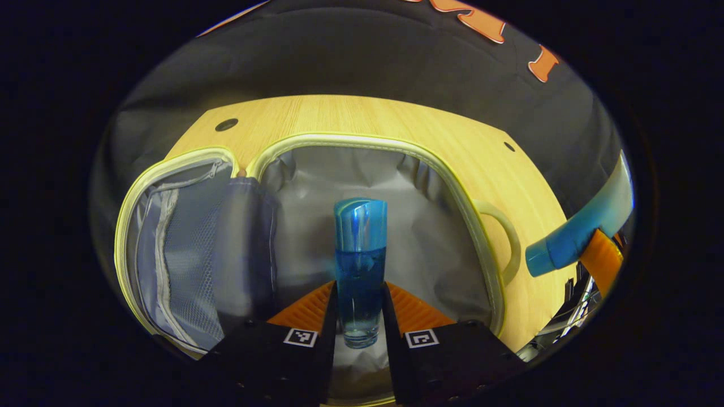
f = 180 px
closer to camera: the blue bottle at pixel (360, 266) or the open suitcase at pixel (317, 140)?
blue bottle
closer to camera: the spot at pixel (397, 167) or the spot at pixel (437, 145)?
spot at pixel (397, 167)
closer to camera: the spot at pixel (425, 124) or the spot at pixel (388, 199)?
spot at pixel (388, 199)
